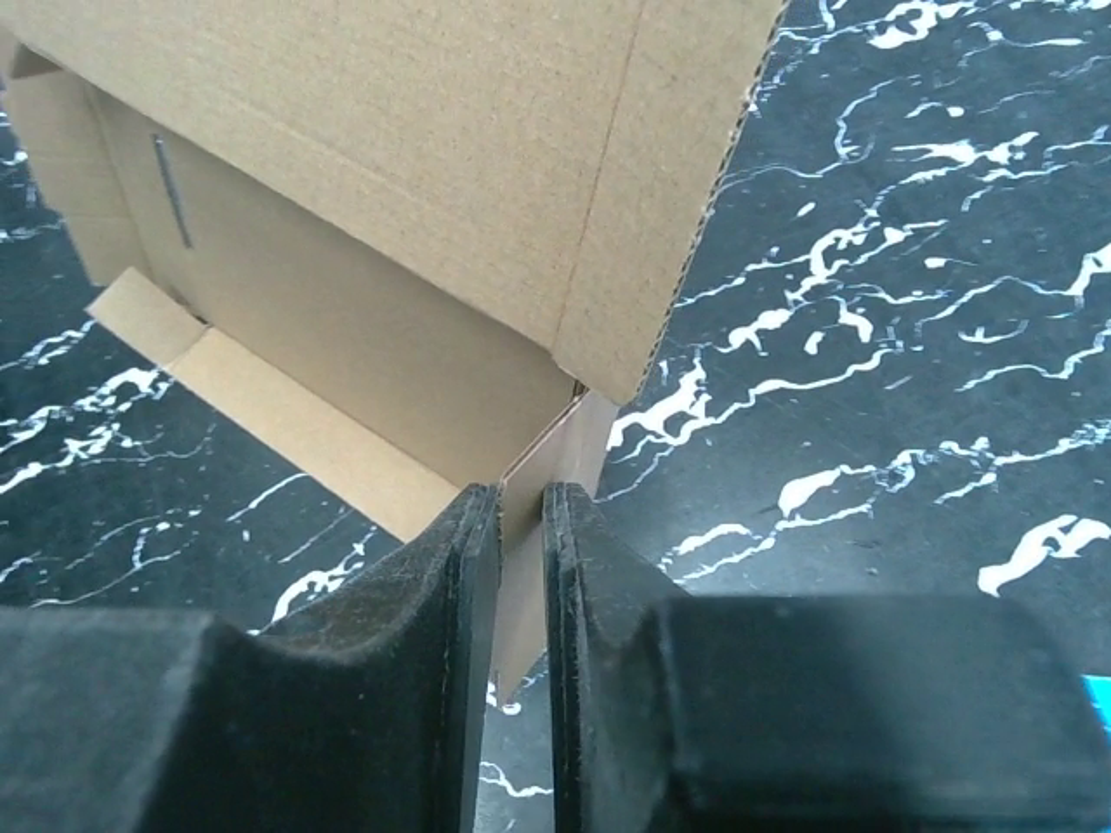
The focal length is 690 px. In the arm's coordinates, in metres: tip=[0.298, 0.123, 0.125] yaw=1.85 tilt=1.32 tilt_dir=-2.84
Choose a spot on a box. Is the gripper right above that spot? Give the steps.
Box: pixel (394, 226)
Going straight down, the gripper lands at: (519, 499)
Offset right in the image ≈ -0.026 m
Offset up in the image ≈ 0.056 m
Image right, in the arm's axes = (cos(yaw), sin(yaw)) = (cos(1.85), sin(1.85)) = (-0.276, 0.961)
Image up, in the arm's axes = (-sin(yaw), cos(yaw)) = (-0.961, -0.276)
Move = offset right · image right + offset up · image up = -0.026 · (-0.276, 0.961) + 0.056 · (-0.961, -0.276) = (-0.047, -0.040) m
Target = tip + move = (0.298, 0.123) + (-0.047, -0.040) = (0.251, 0.083) m
Distance to move = √((-0.047)² + (-0.040)²) = 0.062 m
Lined up (within 0.02 m)? 0.062 ≥ 0.02, so no
